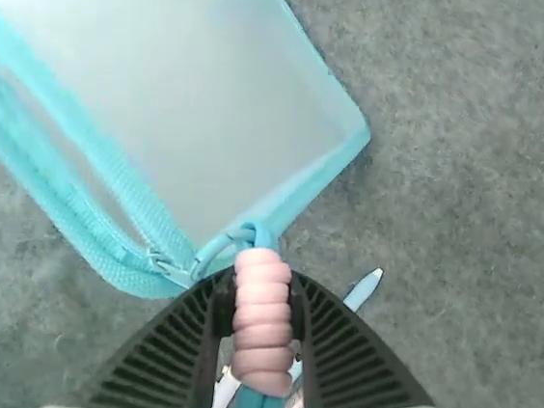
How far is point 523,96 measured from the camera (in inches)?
12.27

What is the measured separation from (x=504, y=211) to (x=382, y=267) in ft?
0.31

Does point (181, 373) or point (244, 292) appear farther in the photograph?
point (244, 292)

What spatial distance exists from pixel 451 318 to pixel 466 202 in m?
0.08

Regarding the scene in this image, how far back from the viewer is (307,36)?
30.5 centimetres

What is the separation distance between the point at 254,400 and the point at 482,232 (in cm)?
24.7

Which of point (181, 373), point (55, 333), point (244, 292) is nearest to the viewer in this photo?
point (181, 373)

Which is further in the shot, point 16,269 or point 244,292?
point 16,269

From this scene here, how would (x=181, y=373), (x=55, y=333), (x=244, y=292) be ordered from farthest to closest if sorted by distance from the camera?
1. (x=55, y=333)
2. (x=244, y=292)
3. (x=181, y=373)

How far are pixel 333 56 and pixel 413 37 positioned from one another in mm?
59

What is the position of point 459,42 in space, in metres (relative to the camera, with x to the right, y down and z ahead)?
(0.133, -0.114, 0.311)

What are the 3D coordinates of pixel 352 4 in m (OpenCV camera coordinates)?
(0.056, -0.139, 0.307)

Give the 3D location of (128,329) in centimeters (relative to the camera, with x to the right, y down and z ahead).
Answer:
(-9.3, 8.1, 28.5)

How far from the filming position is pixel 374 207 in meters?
0.30

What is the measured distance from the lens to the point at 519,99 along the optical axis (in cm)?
31.1

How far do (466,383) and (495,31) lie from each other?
24.7cm

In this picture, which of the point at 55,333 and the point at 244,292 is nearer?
the point at 244,292

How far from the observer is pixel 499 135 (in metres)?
0.31

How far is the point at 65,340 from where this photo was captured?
0.925 feet

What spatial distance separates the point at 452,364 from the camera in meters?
0.29

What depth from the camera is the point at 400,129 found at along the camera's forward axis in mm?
306

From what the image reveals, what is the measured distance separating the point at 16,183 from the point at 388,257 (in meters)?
0.25

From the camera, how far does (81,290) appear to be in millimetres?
285
